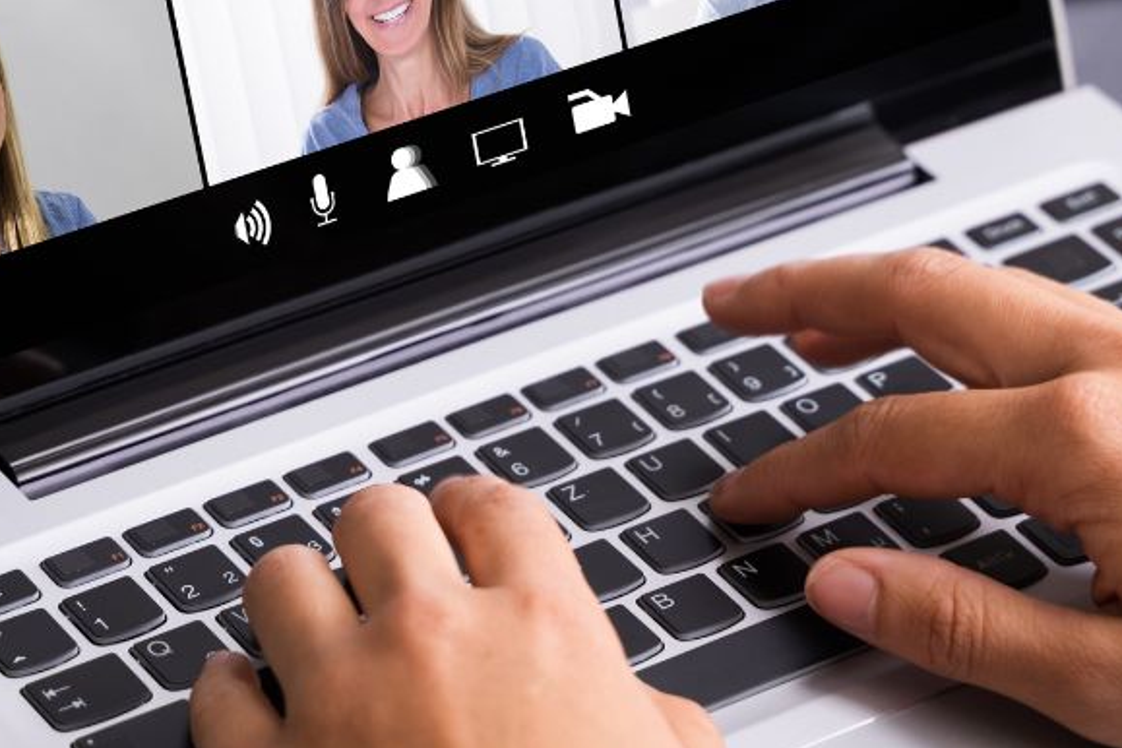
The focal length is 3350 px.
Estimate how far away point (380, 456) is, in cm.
82.4
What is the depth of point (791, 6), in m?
0.883
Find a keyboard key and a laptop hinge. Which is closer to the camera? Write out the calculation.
Keyboard key: at (752, 657), depth ≈ 76.7 cm
Laptop hinge: at (450, 303), depth ≈ 86.4 cm
Compare the depths: 76.7 < 86.4
Closer to the camera: keyboard key
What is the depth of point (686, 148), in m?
0.887
